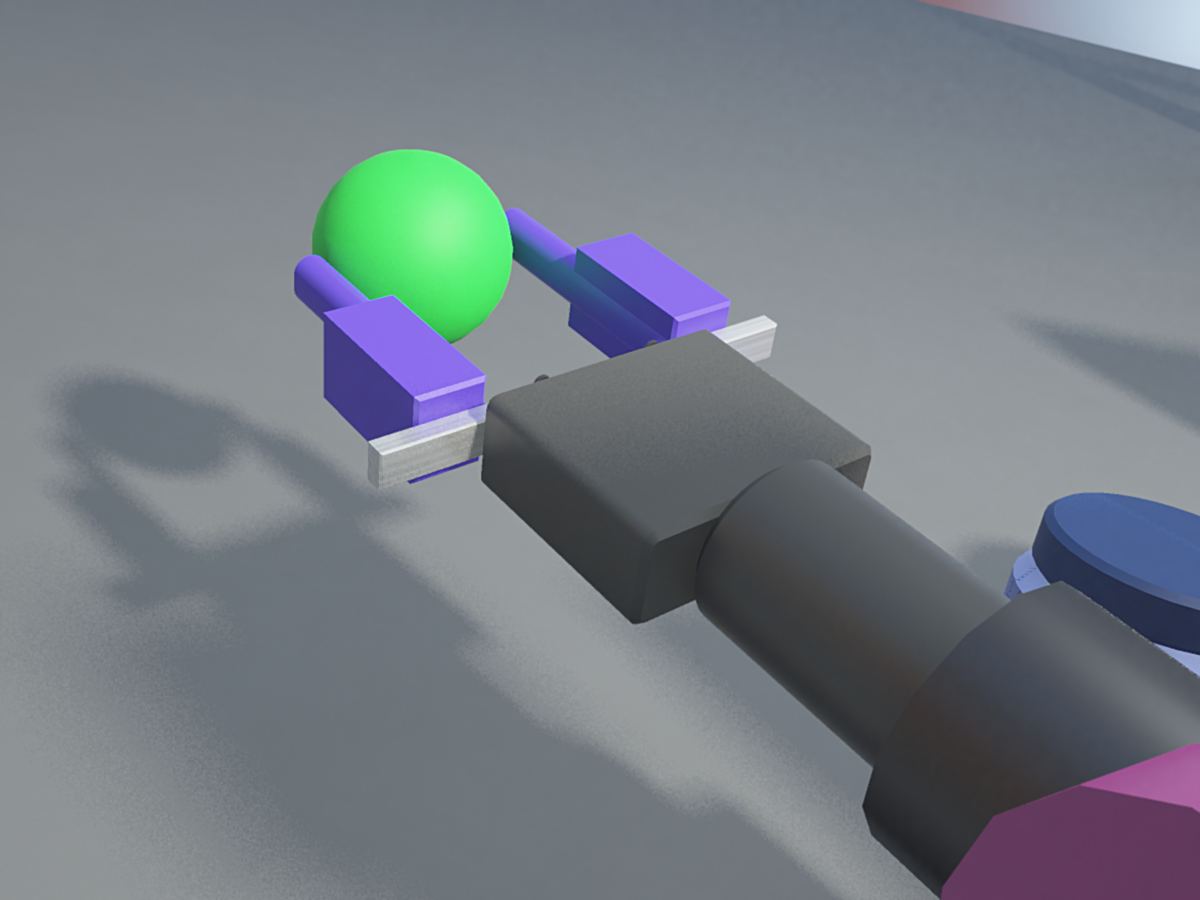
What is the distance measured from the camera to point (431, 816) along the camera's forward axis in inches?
15.08

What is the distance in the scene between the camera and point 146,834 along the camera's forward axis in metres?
0.35

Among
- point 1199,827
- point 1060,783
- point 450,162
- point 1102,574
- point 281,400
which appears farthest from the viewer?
point 281,400

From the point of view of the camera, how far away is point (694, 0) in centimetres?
300.0

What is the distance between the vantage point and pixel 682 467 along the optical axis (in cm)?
32.2

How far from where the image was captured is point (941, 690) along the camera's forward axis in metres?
0.26

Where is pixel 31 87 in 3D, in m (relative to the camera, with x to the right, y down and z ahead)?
(-0.414, -0.264, 1.062)

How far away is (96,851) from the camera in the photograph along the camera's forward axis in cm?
34.6

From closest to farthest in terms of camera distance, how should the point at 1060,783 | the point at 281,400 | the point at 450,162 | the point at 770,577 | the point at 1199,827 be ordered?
the point at 1199,827, the point at 1060,783, the point at 770,577, the point at 450,162, the point at 281,400

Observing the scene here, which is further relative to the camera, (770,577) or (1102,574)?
(1102,574)

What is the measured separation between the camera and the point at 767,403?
0.35 m

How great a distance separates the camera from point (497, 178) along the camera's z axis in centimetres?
109.8

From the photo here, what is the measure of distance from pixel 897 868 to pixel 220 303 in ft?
1.49

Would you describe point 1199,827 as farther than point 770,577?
No

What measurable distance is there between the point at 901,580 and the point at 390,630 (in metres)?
0.22

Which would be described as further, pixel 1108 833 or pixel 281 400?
pixel 281 400

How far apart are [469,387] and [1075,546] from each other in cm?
16.4

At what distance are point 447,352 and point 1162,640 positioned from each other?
0.19 meters

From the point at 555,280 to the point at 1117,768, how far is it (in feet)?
0.73

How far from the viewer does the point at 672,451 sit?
32.6cm

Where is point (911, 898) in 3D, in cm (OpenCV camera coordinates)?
(8.4, 12.1, 39.3)

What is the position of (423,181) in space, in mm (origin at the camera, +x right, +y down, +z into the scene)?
(-48, -72, 393)

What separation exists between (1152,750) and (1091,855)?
0.03 m
